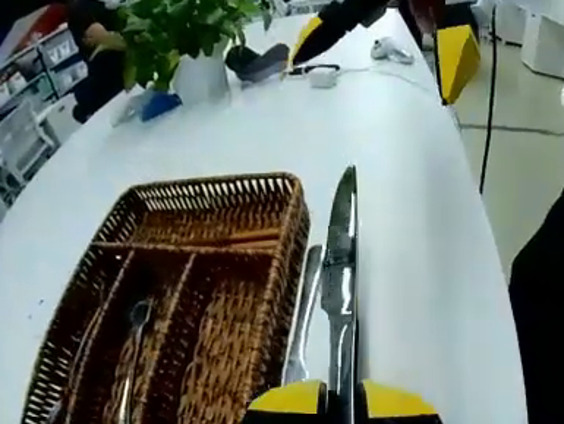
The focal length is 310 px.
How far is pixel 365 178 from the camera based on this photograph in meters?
0.361

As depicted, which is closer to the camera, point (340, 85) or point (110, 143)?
point (340, 85)

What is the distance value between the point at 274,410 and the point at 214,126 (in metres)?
0.552

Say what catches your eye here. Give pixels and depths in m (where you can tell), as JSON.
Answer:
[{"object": "long silver knife", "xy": [342, 276]}, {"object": "brown woven basket", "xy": [276, 276], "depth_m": 0.228}]

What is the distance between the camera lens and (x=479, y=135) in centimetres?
156.9

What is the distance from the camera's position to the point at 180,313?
241mm

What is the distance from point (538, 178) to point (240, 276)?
169.7cm

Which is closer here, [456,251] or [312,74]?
[456,251]

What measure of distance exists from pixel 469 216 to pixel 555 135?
2.058m

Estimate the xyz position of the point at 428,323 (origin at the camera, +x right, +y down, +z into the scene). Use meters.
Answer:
(0.115, 0.090, 0.216)

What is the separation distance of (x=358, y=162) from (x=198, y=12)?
0.444 m

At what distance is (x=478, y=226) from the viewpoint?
0.269 m

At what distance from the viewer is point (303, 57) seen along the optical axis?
0.821ft

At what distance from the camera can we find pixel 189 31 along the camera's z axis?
540mm

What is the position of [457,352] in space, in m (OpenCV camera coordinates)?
(0.130, 0.108, 0.191)

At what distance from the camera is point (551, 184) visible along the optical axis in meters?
1.177

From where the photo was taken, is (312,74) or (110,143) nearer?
(312,74)

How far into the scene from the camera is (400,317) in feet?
0.745
